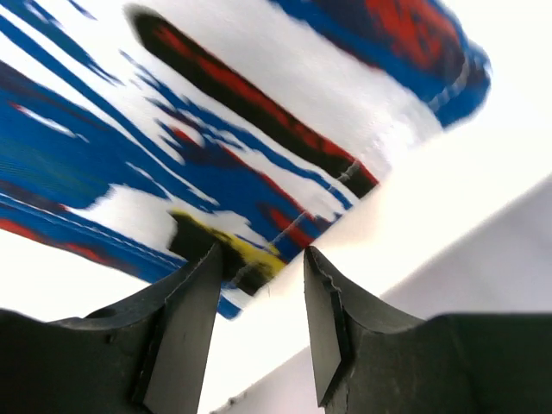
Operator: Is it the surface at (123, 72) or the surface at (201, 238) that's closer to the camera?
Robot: surface at (123, 72)
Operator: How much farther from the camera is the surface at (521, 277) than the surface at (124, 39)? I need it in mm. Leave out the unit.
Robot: 73
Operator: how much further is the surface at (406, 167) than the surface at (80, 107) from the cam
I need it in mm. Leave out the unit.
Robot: 31
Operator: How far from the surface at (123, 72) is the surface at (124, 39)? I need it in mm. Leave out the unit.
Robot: 9
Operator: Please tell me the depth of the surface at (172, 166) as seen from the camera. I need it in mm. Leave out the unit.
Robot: 119
